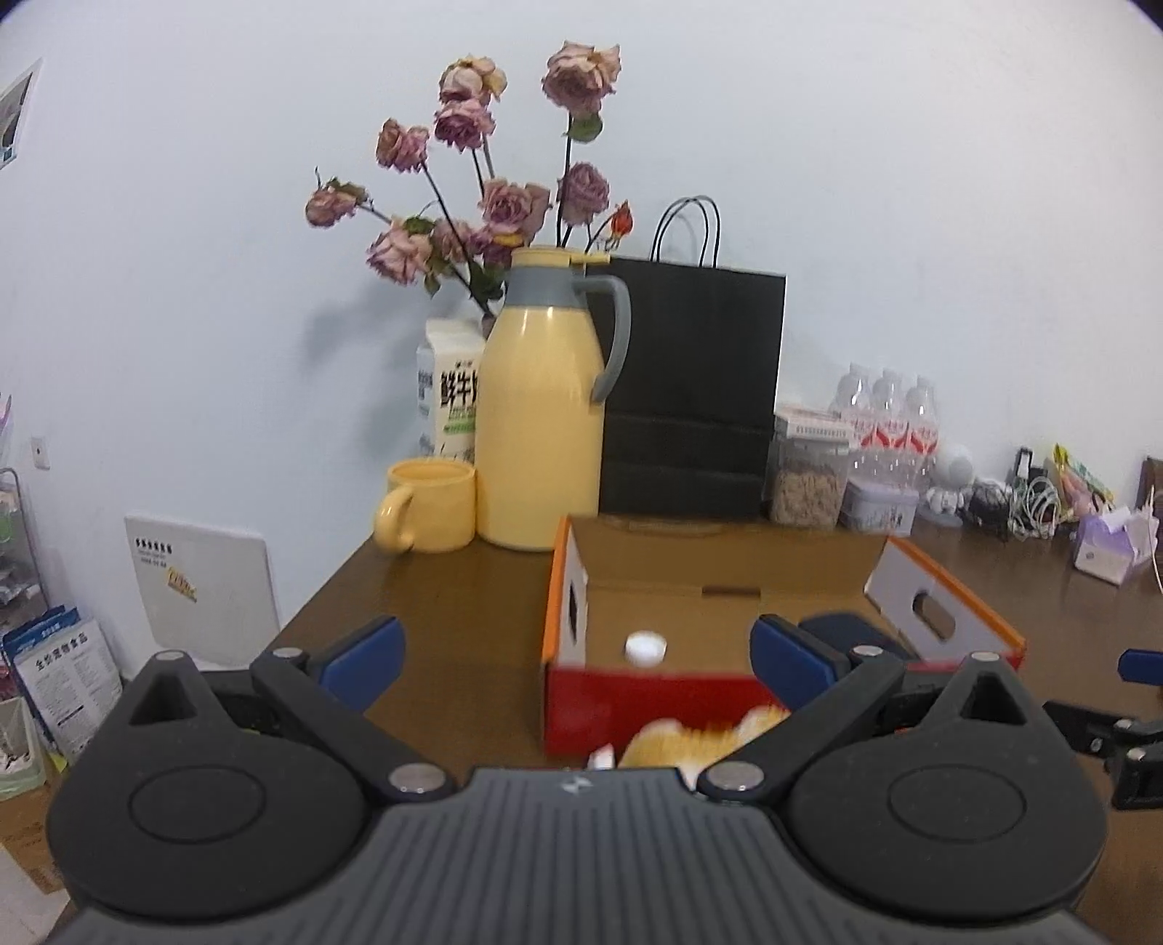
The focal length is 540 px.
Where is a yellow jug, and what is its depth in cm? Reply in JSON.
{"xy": [542, 415], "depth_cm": 53.2}
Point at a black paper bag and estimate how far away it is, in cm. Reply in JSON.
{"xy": [691, 393], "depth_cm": 66.5}
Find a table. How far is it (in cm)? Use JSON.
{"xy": [451, 604], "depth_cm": 45.2}
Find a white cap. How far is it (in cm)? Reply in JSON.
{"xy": [645, 648], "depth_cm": 38.6}
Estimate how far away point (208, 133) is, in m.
0.662
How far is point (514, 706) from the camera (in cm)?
33.0
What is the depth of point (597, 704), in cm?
26.5
